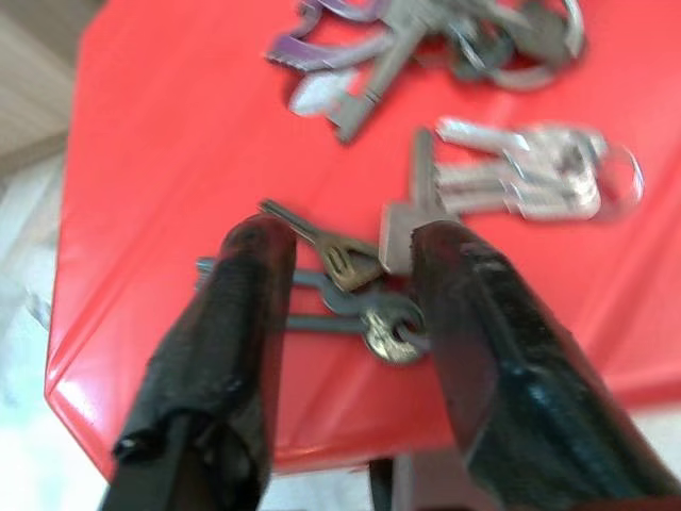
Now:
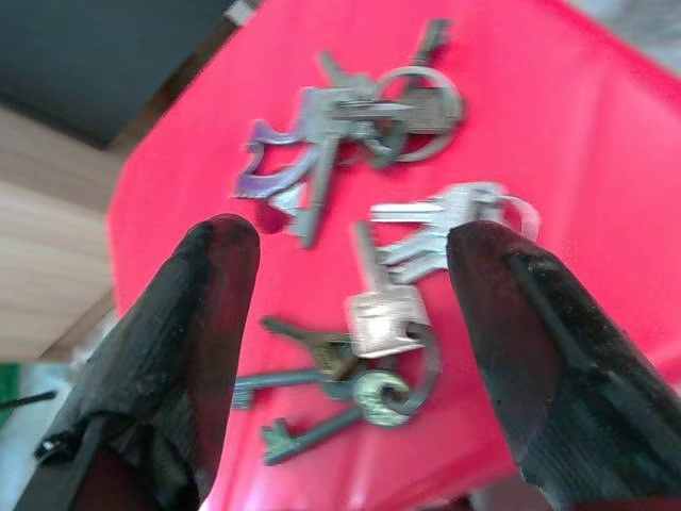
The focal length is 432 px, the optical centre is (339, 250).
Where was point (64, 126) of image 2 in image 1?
out of view
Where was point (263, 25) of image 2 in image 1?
out of view
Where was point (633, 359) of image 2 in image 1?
on the gripper
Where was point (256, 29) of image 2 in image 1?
out of view
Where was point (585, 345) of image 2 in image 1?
on the gripper
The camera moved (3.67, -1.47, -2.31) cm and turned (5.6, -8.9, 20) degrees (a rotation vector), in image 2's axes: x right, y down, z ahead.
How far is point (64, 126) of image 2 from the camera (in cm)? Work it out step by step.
Match in image 1: out of view, so can't triangulate
Depth ~ 77.6 cm
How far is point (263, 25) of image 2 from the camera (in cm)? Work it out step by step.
Match in image 1: out of view, so can't triangulate
Depth ~ 23.5 cm
